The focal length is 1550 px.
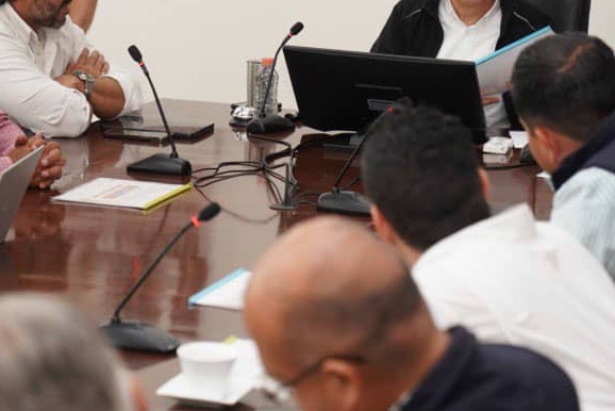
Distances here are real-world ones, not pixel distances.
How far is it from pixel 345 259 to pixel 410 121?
2.16 ft

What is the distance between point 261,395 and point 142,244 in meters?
0.87

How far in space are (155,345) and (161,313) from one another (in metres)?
0.21

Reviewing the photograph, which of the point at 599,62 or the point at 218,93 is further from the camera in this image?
the point at 218,93

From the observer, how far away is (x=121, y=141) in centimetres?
408

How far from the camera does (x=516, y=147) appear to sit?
410 centimetres

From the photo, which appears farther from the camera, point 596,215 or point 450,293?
point 596,215

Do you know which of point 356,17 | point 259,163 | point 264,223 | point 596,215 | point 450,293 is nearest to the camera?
point 450,293

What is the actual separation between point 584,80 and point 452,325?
0.85m

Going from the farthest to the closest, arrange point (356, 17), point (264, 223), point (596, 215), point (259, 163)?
point (356, 17) > point (259, 163) > point (264, 223) > point (596, 215)

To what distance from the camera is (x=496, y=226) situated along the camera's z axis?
6.48ft

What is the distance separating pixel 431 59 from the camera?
145 inches

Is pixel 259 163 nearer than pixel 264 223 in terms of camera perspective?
No

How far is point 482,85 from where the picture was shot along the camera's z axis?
3.97 m

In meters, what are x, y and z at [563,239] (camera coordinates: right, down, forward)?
(0.34, 0.04, 2.08)

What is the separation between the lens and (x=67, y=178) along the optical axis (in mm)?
3571

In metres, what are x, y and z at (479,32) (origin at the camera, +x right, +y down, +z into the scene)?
(0.50, -0.50, 4.52)

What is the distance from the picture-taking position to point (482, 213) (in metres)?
2.13

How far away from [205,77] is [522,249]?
4613 mm

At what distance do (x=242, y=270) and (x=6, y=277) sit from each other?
427 mm

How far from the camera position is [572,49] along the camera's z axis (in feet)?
8.65

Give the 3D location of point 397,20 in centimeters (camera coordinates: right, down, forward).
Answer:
(27, -55, 460)

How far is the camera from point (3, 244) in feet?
9.72
